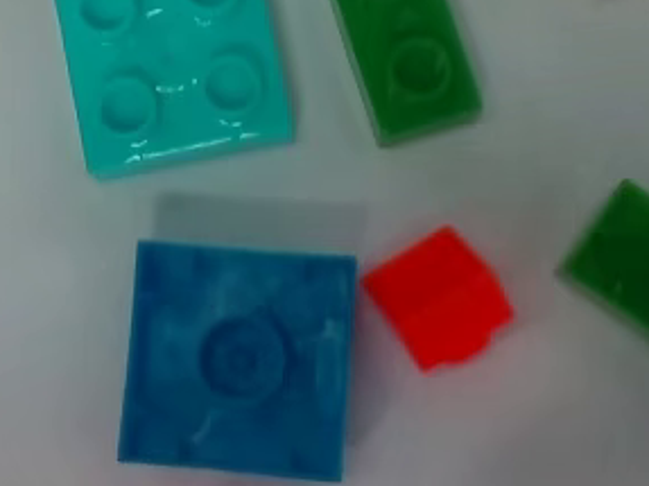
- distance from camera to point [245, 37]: 201 mm
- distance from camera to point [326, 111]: 208 mm
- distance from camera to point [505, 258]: 207 mm
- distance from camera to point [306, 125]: 208 mm
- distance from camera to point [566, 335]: 206 mm
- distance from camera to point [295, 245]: 207 mm
